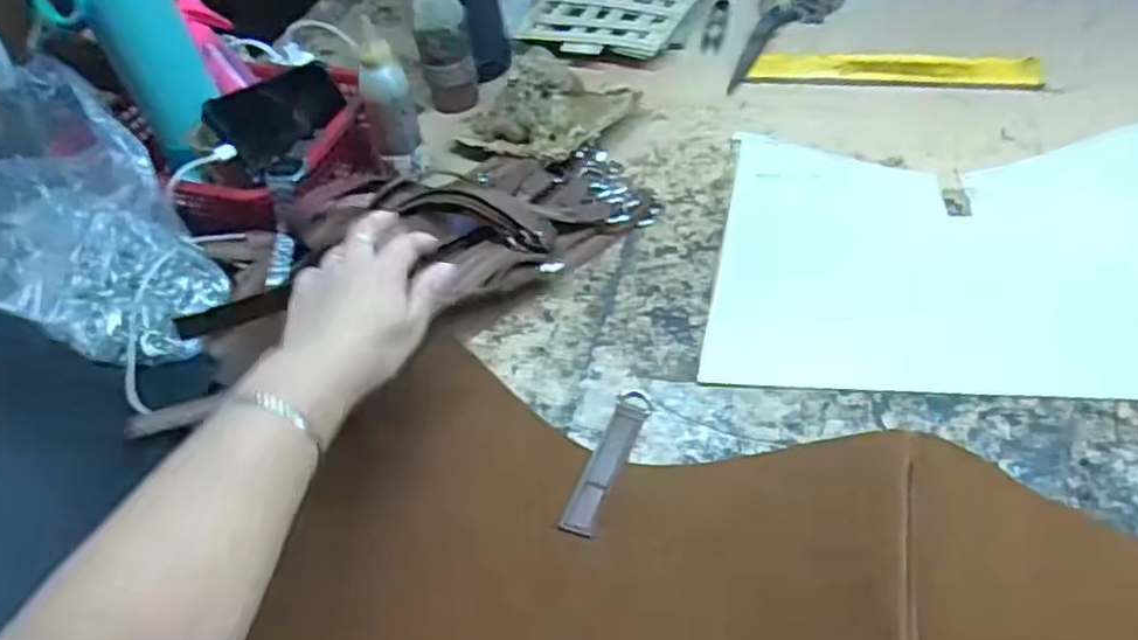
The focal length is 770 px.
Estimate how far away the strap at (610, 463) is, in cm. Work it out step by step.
Edge pixels: (640, 390), (572, 534)
True size ≈ 10.1 cm
Size in the image = √((640 − 572)² + (534 − 390)²) = 159 px
Depth = focal length × true size / size in the image = 770 × 10.1 / 159 = 48.9 cm
